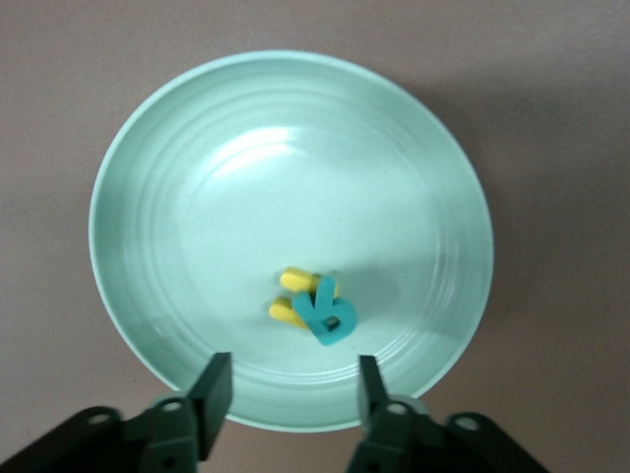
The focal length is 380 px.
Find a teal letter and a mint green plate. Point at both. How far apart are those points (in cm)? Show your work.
Teal letter: at (326, 313), depth ~ 20.6 cm
Mint green plate: at (148, 127), depth ~ 17.8 cm
Difference in the image plane ~ 12.5 cm
Depth difference = 20.6 - 17.8 = 2.8 cm
Total distance = sqrt(difference in the image plane**2 + depth difference**2) = sqrt(12.5**2 + 2.8**2) = 12.8 cm
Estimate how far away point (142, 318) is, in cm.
21.3
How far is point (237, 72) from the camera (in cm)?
16.6
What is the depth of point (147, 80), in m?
0.191
